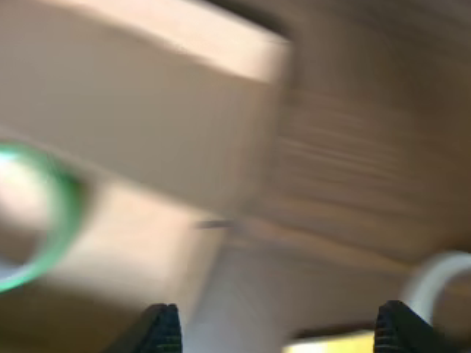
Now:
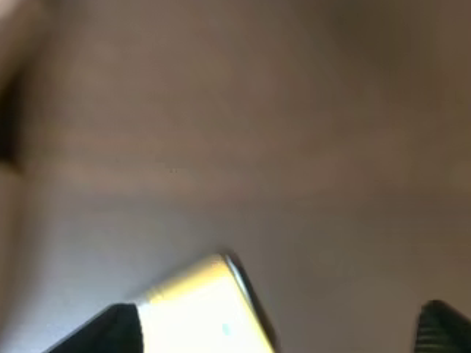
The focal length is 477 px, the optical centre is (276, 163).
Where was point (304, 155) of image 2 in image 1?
[432, 254]
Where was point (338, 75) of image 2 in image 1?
out of view
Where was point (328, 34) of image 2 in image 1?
out of view
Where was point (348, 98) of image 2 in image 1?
out of view
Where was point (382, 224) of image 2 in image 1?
out of view
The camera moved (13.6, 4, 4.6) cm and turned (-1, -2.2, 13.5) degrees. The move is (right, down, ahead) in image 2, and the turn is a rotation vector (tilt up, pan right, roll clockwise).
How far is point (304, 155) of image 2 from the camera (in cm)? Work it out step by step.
Match in image 1: (432, 254)
Lens distortion: small
With the camera's turn undone = (432, 254) rotated by (1, 2.2, -13.5) degrees = (468, 205)
Disparity in x = 468 - 304 = 164 px
Pixels from centre = 468 - 276 = 192 px
Depth = (focal length * move right - pixels from centre * move ahead) / disparity = (477 * 13.6 - 192 * 4.6) / 164 = (6487.2 - 883.2) / 164 = 5604 / 164 = 34.2 cm
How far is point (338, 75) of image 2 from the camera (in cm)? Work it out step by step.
Match in image 1: out of view, so can't triangulate
Depth by eye ≈ 34.7 cm
